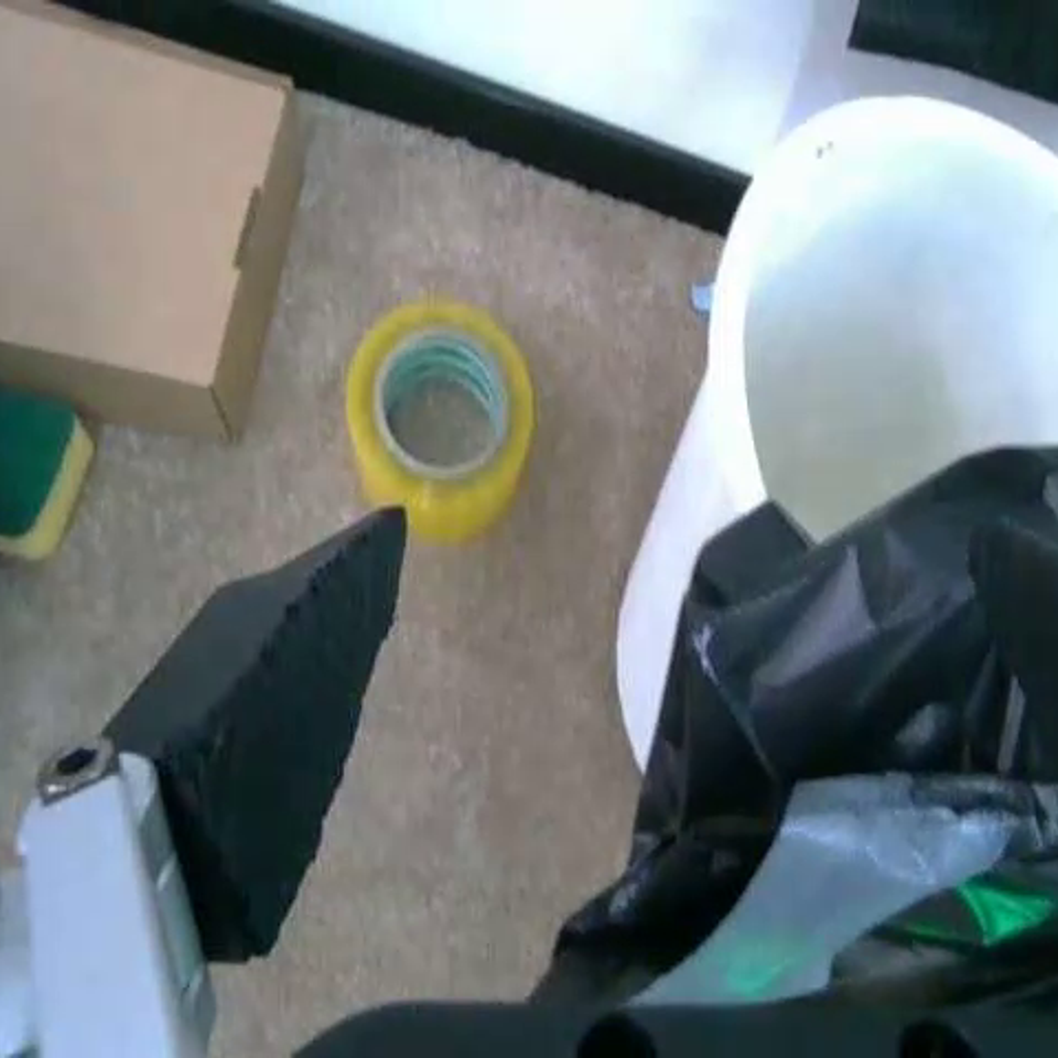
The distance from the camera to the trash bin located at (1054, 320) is 0.32 meters.
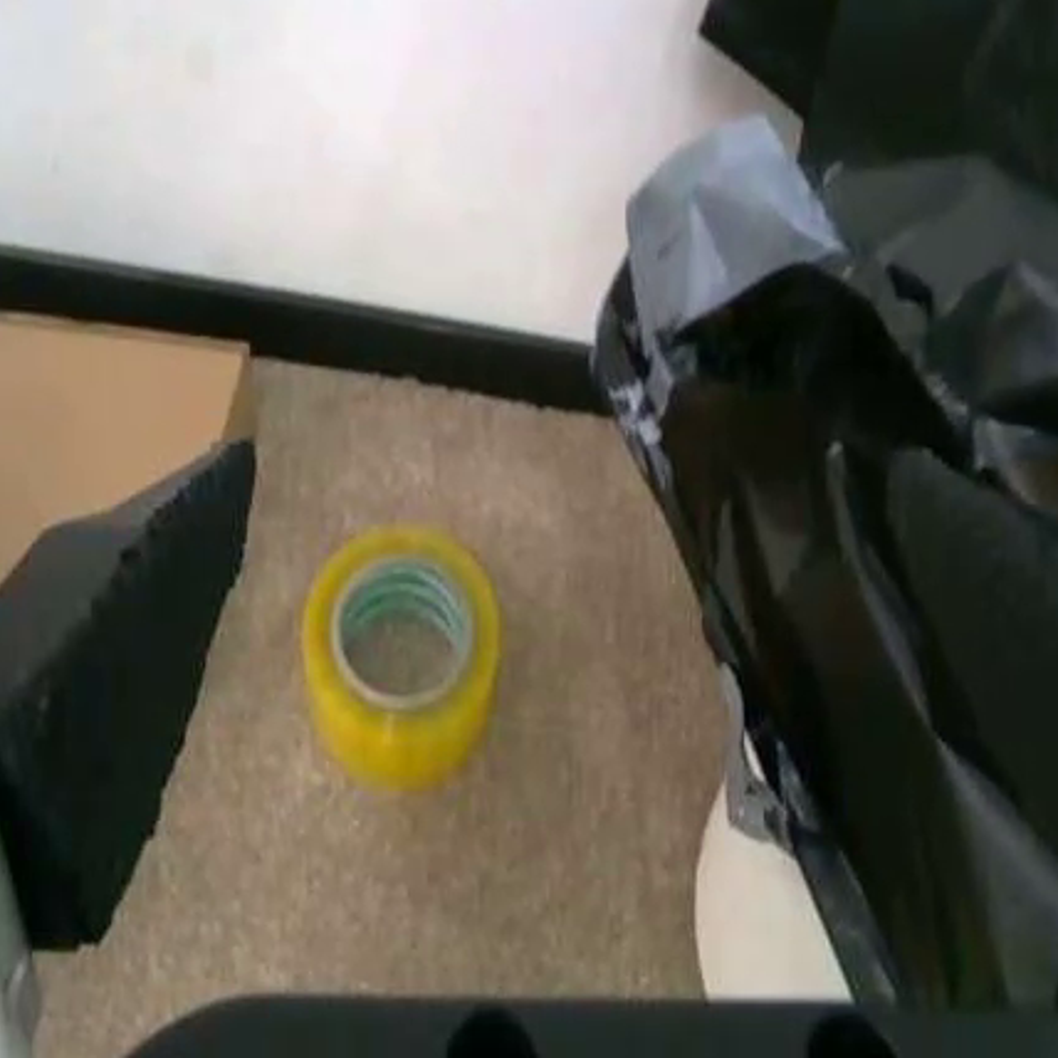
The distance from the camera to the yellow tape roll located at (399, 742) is 0.47 meters.
